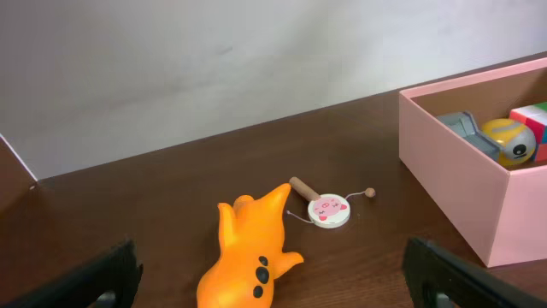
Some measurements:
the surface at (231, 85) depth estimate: 58.8 centimetres
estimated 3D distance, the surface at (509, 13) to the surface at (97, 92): 86.3 centimetres
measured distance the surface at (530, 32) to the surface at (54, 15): 94.8 centimetres
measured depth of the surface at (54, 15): 50.7 centimetres
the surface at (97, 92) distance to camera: 57.6 centimetres
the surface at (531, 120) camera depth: 32.5 centimetres
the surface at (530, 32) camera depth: 57.9 centimetres
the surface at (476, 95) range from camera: 34.9 centimetres
